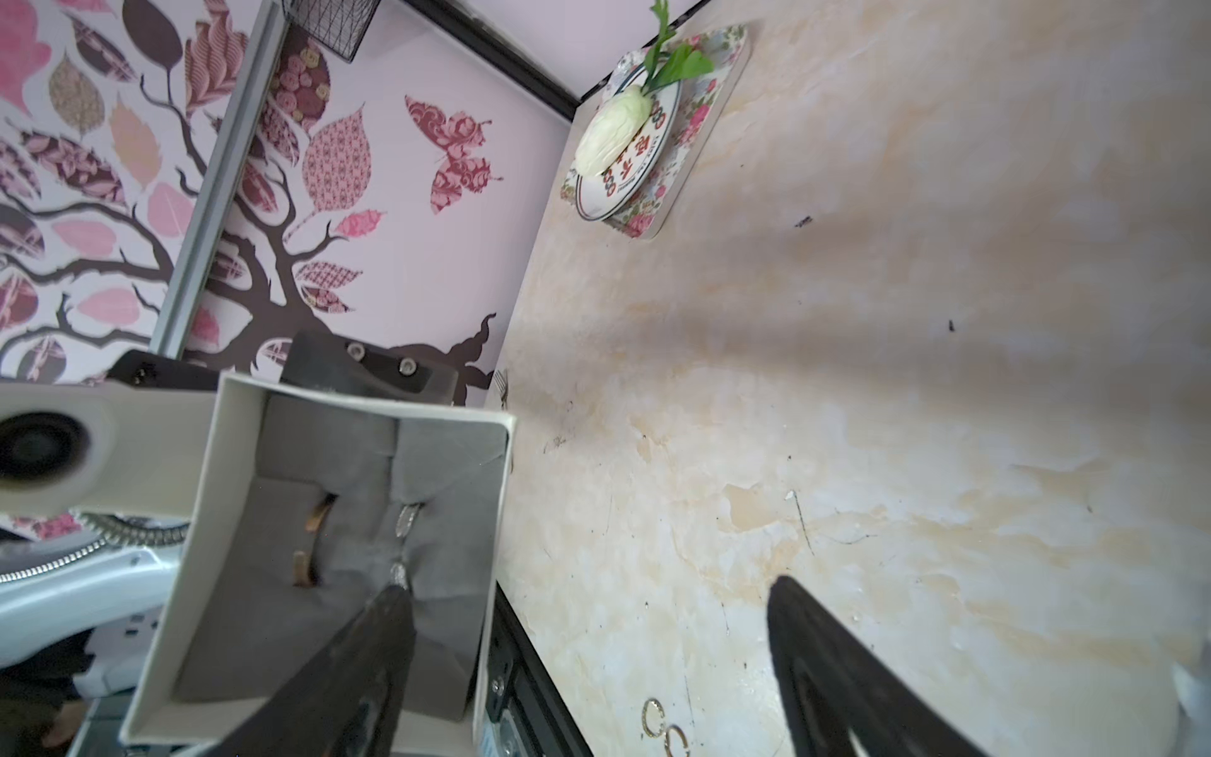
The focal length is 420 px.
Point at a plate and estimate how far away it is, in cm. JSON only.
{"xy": [603, 193], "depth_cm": 57.2}
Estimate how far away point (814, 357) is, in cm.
27.6
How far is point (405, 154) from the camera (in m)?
0.701
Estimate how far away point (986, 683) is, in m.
0.175
